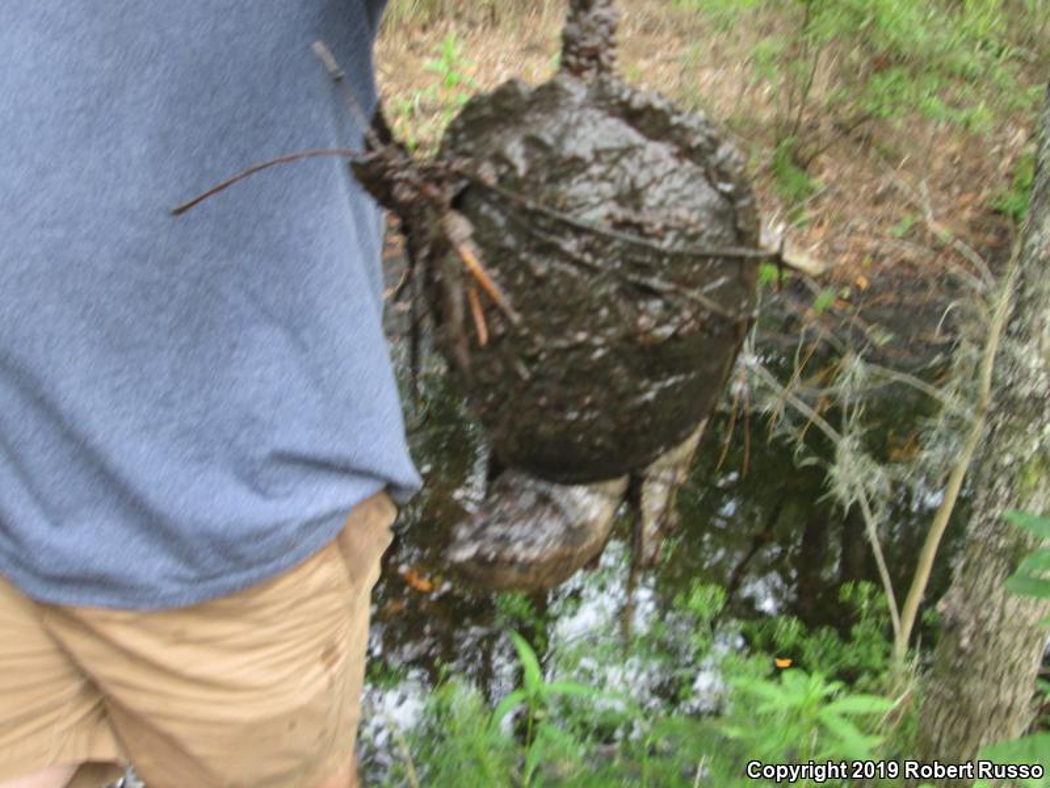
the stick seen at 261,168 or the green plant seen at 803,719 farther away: green plant
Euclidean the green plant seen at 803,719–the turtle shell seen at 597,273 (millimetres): 691
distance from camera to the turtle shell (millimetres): 1173
